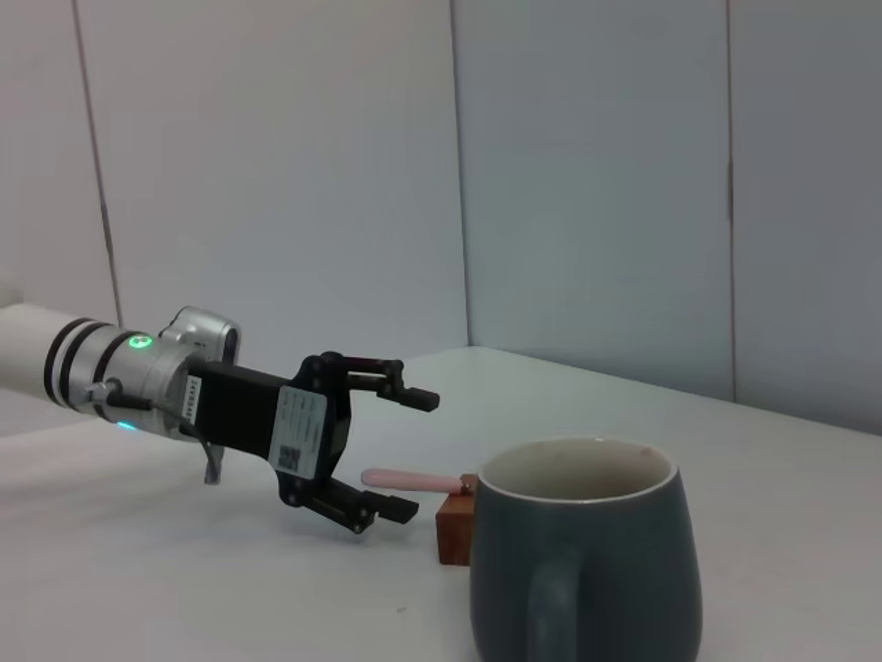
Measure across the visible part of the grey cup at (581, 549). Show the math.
True span ≈ 8.4 cm
Opposite edges: (473, 549), (693, 549)
Apparent span = 693 - 473 = 220 px
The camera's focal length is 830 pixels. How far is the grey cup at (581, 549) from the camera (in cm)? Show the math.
Distance from the camera = focal length · true span / apparent span = 830 · 8.4 / 220 = 31.7 cm
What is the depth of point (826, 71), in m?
0.64
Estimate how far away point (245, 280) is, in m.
0.89
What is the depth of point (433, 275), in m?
1.02
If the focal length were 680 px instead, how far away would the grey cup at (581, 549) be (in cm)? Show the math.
Distance from the camera = focal length · true span / apparent span = 680 · 8.4 / 220 = 26.0 cm
